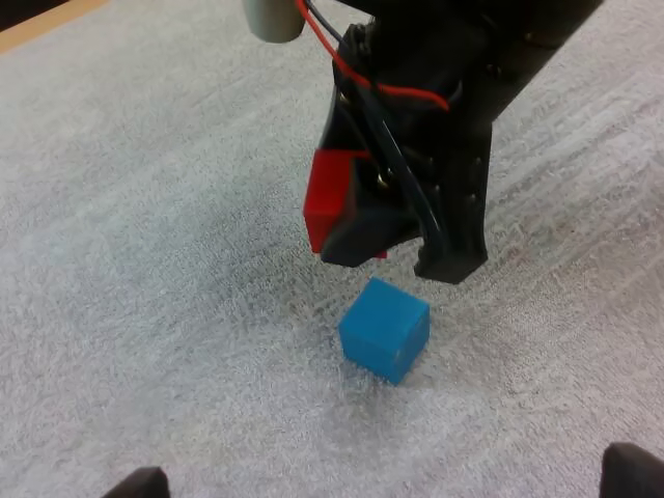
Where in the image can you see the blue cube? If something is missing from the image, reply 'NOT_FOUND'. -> column 383, row 330
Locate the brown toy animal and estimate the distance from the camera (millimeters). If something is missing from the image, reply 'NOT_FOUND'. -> NOT_FOUND
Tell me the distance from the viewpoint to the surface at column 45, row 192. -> I'd estimate 497 mm.
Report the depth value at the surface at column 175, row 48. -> Estimated at 559 mm.
